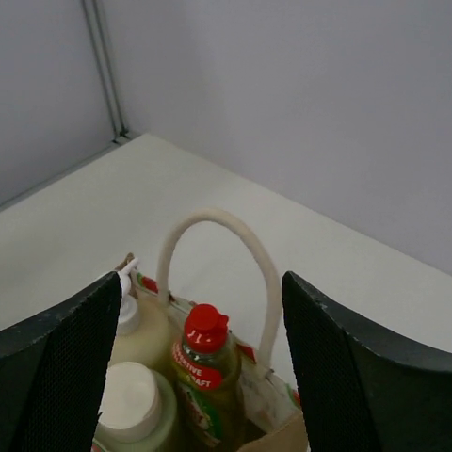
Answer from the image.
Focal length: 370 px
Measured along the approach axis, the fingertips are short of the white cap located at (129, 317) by 6.3 cm.
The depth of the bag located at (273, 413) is 31.7 cm.
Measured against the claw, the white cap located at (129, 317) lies left.
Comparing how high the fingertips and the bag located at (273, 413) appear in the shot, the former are higher.
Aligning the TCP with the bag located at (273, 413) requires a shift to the right.
